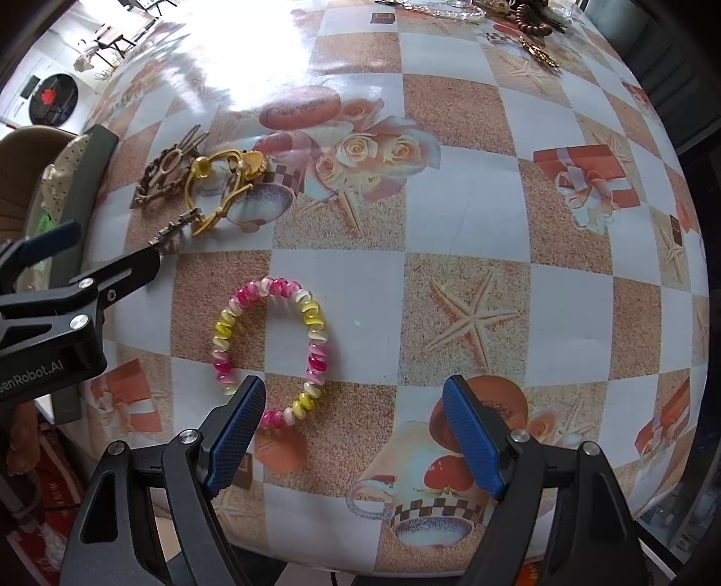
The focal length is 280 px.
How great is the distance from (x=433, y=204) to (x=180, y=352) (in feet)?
0.541

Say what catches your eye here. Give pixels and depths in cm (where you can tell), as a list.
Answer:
- bench (468, 211): 12.6 cm
- spiral coil bracelet (270, 347)

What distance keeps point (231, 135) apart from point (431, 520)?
26.4 cm

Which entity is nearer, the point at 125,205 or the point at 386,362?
the point at 386,362

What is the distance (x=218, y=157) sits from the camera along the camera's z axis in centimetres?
13.8

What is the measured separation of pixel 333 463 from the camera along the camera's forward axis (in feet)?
0.414

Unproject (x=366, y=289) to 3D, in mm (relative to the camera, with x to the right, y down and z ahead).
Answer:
(6, -9, 131)

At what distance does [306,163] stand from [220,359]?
11.5cm

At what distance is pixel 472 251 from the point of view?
12.5cm

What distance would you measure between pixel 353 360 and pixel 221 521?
5.73 inches

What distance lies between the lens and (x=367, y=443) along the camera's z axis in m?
0.126

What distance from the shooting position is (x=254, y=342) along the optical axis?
0.136m

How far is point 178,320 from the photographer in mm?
143

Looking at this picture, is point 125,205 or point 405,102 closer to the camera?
point 405,102

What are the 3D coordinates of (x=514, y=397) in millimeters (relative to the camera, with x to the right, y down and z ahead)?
(82, 46, 119)

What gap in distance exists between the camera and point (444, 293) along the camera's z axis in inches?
4.96

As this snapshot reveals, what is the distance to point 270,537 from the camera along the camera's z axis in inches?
4.83
